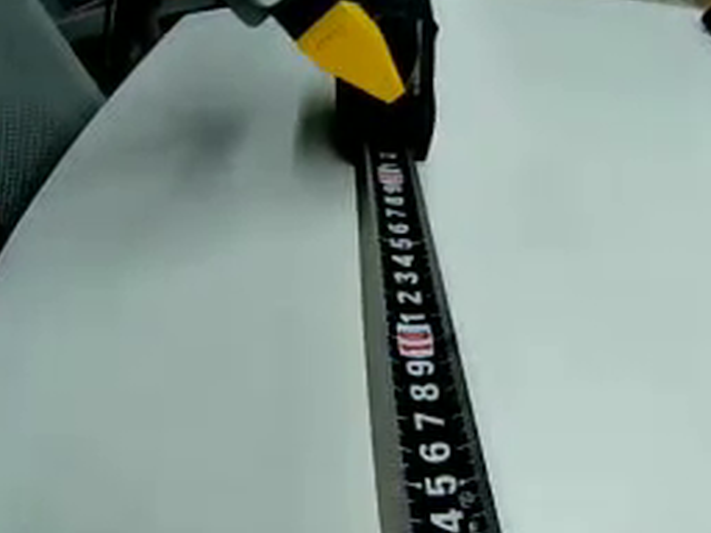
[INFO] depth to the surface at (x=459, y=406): 15.8 cm
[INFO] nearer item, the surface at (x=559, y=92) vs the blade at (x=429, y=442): the blade at (x=429, y=442)
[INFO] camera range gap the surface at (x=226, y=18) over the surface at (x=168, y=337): 33.8 cm
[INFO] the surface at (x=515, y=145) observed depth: 29.2 cm
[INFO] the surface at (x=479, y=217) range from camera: 24.3 cm
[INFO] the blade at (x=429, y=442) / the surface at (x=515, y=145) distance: 19.1 cm
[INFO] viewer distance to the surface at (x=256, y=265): 23.0 cm
